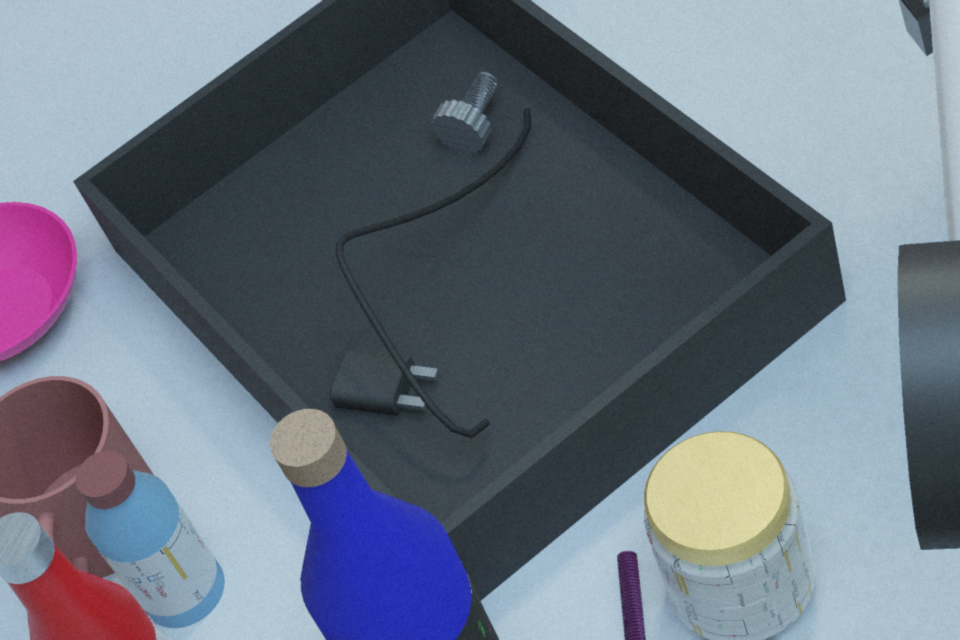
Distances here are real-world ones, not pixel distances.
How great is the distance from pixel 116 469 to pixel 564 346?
29.3cm

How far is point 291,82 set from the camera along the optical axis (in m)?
1.446

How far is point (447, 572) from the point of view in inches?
39.41

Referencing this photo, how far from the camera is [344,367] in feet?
4.291

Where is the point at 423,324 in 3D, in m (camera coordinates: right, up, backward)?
(-0.036, -0.003, -1.337)

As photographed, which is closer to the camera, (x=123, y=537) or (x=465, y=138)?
(x=123, y=537)

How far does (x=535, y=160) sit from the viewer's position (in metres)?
1.396

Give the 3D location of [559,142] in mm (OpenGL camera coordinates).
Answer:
(52, 117, -1401)

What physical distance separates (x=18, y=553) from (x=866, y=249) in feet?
1.820

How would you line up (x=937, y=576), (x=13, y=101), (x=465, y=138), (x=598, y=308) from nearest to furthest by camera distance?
(x=937, y=576) → (x=598, y=308) → (x=465, y=138) → (x=13, y=101)

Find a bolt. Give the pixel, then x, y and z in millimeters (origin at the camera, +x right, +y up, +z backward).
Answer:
[631, 596], at (84, -152, -1170)

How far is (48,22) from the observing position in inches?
63.22

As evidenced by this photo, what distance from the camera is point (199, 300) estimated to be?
51.06 inches

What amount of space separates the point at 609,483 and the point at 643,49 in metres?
0.352

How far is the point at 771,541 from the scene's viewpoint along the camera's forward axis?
3.566 feet

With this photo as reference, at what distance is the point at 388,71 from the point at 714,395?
1.251 ft

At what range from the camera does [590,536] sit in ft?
3.992
